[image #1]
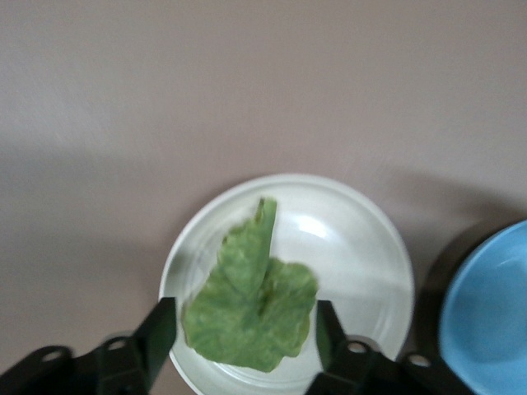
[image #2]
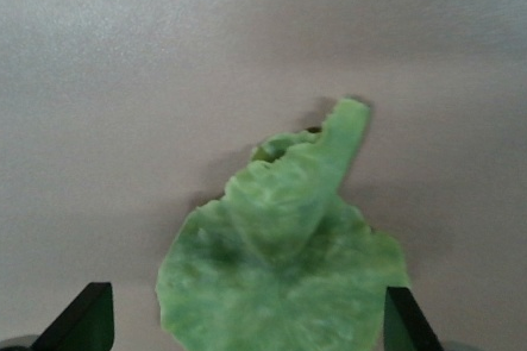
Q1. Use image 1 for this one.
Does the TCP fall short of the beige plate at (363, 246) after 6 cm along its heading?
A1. yes

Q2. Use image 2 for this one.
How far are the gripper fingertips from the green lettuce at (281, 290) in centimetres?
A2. ~4.2 cm

